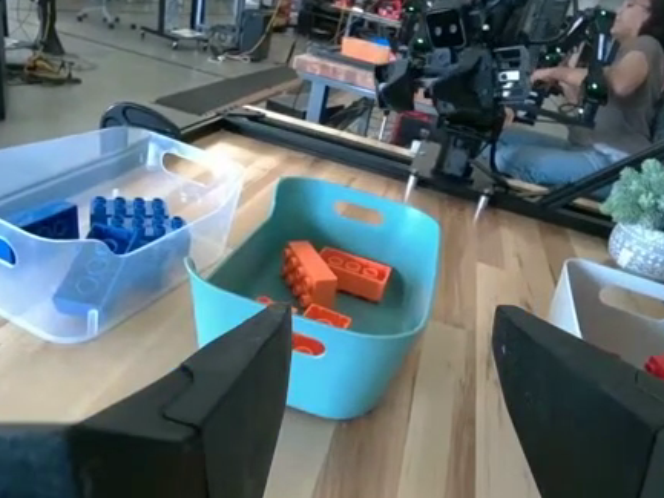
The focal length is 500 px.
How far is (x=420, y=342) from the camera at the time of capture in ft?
1.28

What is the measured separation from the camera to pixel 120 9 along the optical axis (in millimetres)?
5053

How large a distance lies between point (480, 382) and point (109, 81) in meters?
4.08

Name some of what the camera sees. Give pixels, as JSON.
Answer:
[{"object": "person", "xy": [629, 69]}]

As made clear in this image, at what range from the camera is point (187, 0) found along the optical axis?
467.0 cm

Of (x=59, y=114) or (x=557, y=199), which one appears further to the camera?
(x=59, y=114)

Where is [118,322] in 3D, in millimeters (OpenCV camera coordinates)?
(-145, 50, 346)

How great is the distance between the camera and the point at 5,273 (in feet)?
1.01

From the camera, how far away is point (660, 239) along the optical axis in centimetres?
55.2

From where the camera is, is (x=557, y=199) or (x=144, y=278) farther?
(x=557, y=199)

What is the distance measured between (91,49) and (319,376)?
192.83 inches

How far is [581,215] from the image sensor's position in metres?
0.70

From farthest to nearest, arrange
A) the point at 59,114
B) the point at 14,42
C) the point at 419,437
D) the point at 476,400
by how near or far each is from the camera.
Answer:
the point at 14,42
the point at 59,114
the point at 476,400
the point at 419,437

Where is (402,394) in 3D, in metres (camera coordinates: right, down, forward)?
(0.048, 0.098, 0.334)

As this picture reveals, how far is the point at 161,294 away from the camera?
38.1 cm

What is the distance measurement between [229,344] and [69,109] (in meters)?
3.65

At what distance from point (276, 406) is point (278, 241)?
0.35 meters

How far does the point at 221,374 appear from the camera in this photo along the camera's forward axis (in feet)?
0.24
